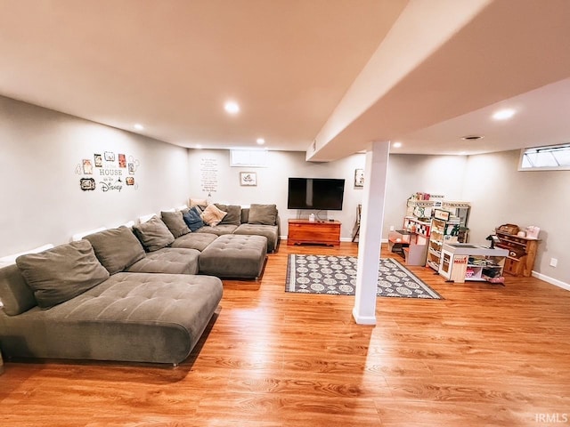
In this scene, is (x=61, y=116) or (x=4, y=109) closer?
(x=4, y=109)

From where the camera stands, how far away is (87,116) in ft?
8.95

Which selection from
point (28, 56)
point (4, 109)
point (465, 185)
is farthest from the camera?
point (465, 185)

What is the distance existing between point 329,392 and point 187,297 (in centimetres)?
139

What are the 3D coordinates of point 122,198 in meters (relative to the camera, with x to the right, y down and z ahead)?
(-2.48, -0.22, 3.58)

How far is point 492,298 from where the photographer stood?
3.24 metres

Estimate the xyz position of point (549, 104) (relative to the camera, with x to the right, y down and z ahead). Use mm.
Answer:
(2057, -850, 1828)

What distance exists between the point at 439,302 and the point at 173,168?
5319 millimetres

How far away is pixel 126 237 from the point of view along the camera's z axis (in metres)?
2.94

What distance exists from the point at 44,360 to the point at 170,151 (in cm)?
398

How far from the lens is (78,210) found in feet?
9.34

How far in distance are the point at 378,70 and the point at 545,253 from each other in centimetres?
492

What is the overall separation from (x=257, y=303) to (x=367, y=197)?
181 cm

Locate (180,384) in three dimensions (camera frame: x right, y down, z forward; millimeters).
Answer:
(-780, 1279, 1750)

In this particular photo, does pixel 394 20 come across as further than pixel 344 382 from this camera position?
No

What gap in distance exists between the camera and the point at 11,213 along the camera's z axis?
7.01 ft

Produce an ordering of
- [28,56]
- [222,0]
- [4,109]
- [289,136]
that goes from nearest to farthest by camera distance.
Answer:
[222,0] < [28,56] < [4,109] < [289,136]

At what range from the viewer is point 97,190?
3119 millimetres

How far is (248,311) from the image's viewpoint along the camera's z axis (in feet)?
8.87

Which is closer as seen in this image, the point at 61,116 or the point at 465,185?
the point at 61,116

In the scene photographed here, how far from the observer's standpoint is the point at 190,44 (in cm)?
116

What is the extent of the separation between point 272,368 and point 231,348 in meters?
0.45

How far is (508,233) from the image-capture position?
4.19 metres
